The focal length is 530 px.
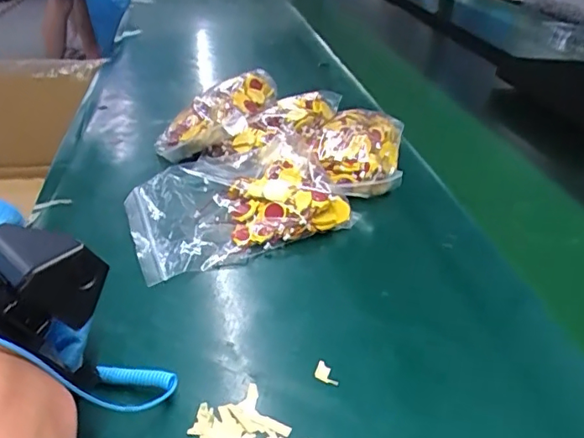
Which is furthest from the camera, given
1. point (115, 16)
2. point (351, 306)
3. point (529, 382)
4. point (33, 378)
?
point (115, 16)

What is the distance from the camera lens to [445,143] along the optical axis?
1.090 metres

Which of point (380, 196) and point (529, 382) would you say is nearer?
point (529, 382)

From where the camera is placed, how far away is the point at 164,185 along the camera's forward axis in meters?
0.441

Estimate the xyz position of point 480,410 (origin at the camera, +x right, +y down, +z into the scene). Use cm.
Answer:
(10.3, 10.4, 28.8)

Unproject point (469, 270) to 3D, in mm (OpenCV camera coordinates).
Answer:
(125, 36, 374)

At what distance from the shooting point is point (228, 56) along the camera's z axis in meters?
1.466

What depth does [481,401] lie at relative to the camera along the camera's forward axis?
294 millimetres

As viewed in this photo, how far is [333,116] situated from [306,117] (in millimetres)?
38

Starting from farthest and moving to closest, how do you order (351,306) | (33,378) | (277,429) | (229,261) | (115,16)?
(115,16), (229,261), (351,306), (277,429), (33,378)

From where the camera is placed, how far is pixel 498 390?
0.983ft

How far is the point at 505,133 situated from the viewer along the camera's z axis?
889mm

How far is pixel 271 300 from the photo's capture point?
358mm

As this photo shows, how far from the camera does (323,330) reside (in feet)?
1.079

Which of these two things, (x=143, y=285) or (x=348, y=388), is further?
(x=143, y=285)

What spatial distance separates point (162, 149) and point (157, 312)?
23.1 centimetres

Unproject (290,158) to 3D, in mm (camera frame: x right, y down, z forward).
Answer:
(-1, -53, 459)

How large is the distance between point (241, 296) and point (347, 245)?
0.101 meters

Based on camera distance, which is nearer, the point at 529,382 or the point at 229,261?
the point at 529,382

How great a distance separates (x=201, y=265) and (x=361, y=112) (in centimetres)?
24.9

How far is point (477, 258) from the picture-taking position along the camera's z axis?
383 millimetres

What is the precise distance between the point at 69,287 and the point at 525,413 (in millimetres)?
241

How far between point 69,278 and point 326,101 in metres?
0.386
